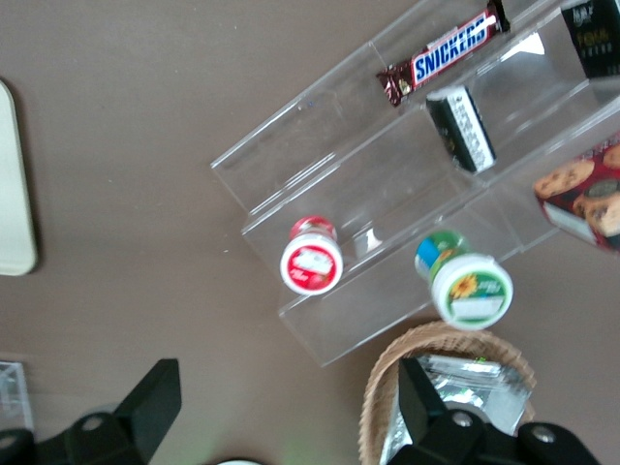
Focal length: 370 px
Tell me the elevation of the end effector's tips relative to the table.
348 millimeters
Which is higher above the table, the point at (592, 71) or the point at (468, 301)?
the point at (468, 301)
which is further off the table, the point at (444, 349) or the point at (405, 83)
the point at (405, 83)
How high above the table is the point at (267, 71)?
0 millimeters
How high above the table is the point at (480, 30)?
50 millimeters
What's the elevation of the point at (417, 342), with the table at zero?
50 millimeters
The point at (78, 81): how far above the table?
0 millimeters
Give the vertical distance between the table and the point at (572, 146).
149 millimeters
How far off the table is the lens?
479 millimeters
